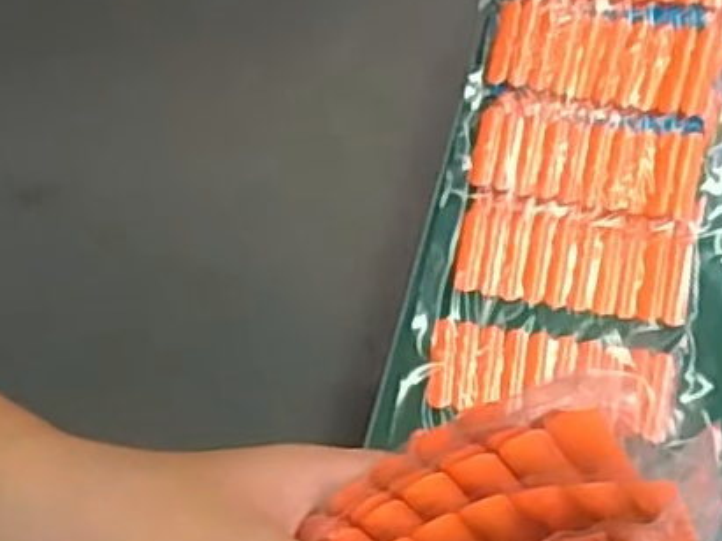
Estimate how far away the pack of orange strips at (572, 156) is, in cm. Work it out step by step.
Edges: (475, 136), (701, 183)
True span ~ 16.4 cm
Span in pixels = sqrt((701 - 475)**2 + (183 - 136)**2) = 231 px
Focal length ~ 1030 px
Depth = focal length * true span / span in pixels = 1030 * 16.4 / 231 = 73.1 cm
